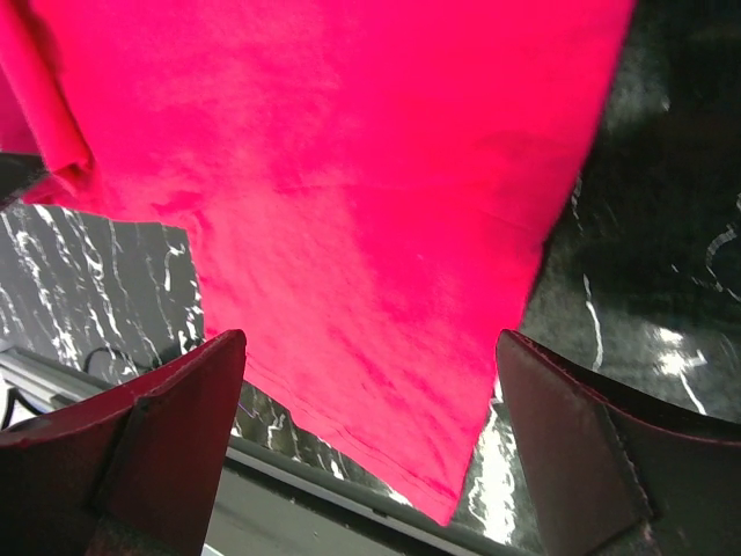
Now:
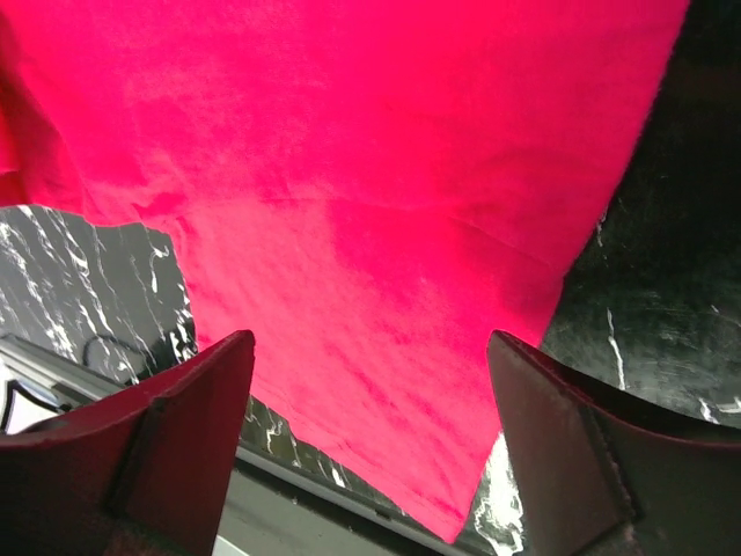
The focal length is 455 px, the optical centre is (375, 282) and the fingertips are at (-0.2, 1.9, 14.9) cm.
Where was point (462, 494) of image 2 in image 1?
[455, 471]
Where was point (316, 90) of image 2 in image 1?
[330, 90]
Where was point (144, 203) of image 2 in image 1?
[163, 201]
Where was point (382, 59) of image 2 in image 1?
[388, 60]
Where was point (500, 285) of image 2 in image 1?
[488, 255]
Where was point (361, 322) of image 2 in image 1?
[363, 303]
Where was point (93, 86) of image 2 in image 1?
[126, 94]
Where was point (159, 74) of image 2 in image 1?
[188, 81]
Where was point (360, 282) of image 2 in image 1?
[363, 263]
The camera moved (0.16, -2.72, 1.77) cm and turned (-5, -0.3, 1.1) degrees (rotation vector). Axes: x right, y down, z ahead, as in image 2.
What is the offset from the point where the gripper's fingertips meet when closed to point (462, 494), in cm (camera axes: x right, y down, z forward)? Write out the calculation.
In image 1: (455, 471)
Lens distortion: small
Without the rotation = (455, 471) rotated by (5, 0.3, -1.1) degrees = (458, 425)
Parallax in y = 425 - 494 = -69 px
Pixels from centre = 425 - 282 = 143 px
Depth = (focal length × move down - pixels from centre × move ahead) / parallax = (455 × (-2.72) - 143 × 1.77) / (-69) = (-1237.6 - 253.11) / (-69) = -1490.71 / (-69) = 21.6 cm
Right of the camera = (x - centre x) × depth / focal length = (462 - 375) × 21.6 / 455 = 4.1 cm
Down from the camera = (y - centre y) × depth / focal length = (494 - 282) × 21.6 / 455 = 10.1 cm
Offset = (right, down, depth) - fingertips = (4.1, 10.1, 21.6) - (-0.2, 1.9, 14.9) = (4.3, 8.2, 6.7) cm
Between the fingers? no
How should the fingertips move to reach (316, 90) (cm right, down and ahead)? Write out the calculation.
In image 1: (330, 90)
Lens distortion: small
Without the rotation = (330, 90) rotated by (5, 0.3, -1.1) degrees = (326, 42)
Parallax in y = 42 - 90 = -48 px
Pixels from centre = 42 - 282 = -240 px
Depth = (focal length × move down - pixels from centre × move ahead) / parallax = (455 × (-2.72) - (-240) × 1.77) / (-48) = (-1237.6 - (-424.8)) / (-48) = -812.8 / (-48) = 16.9 cm
Right of the camera = (x - centre x) × depth / focal length = (316 - 375) × 16.9 / 455 = -2.2 cm
Down from the camera = (y - centre y) × depth / focal length = (90 - 282) × 16.9 / 455 = -7.1 cm
Offset = (right, down, depth) - fingertips = (-2.2, -7.1, 16.9) - (-0.2, 1.9, 14.9) = (-2.0, -9.0, 2.0) cm
Between the fingers? no
